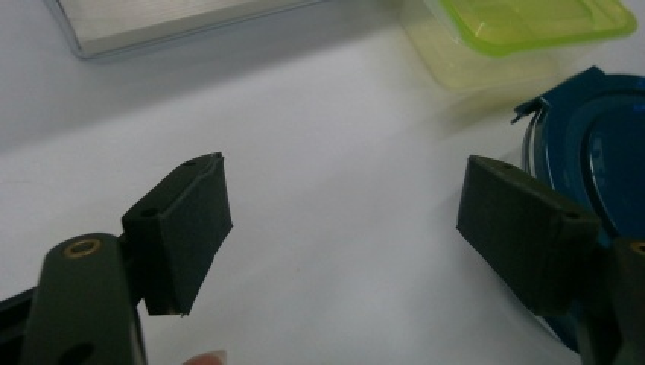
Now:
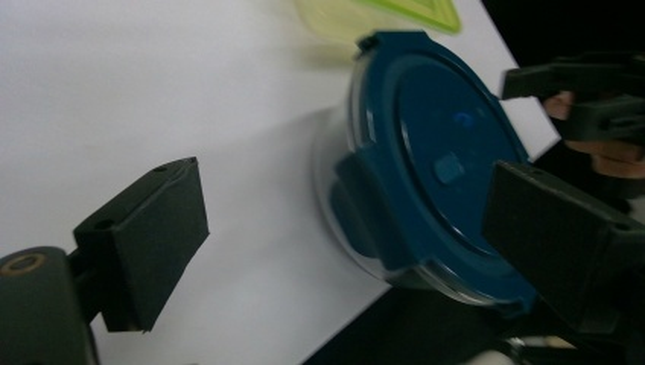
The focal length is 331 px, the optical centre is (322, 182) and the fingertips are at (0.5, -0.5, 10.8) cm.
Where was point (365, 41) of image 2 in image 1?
[524, 106]
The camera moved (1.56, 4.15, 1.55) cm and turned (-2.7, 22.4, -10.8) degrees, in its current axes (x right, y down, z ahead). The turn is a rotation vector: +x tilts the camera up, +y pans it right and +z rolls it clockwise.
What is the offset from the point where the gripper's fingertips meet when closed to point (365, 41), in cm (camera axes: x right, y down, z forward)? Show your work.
Same point in image 1: (524, 106)
Lens distortion: small
With the camera's turn undone = (524, 106) rotated by (2.7, -22.4, 10.8) degrees = (386, 124)
Disparity in y = 124 - 41 = 83 px
Pixels from centre = 124 - 182 = -58 px
Depth = (focal length · move down - pixels from centre · move ahead) / disparity = (331 · 4.15 - (-58) · 1.55) / 83 = (1373.65 - (-89.9)) / 83 = 1463.55 / 83 = 17.6 cm
Right of the camera = (x - centre x) · depth / focal length = (365 - 322) · 17.6 / 331 = 2.3 cm
Down from the camera = (y - centre y) · depth / focal length = (41 - 182) · 17.6 / 331 = -7.5 cm
From the fingertips = (right, down, depth) - fingertips = (2.3, -7.5, 17.6) - (0.5, -0.5, 10.8) = (1.8, -7.0, 6.8) cm
If I closed now, would that point be between the fingertips? no
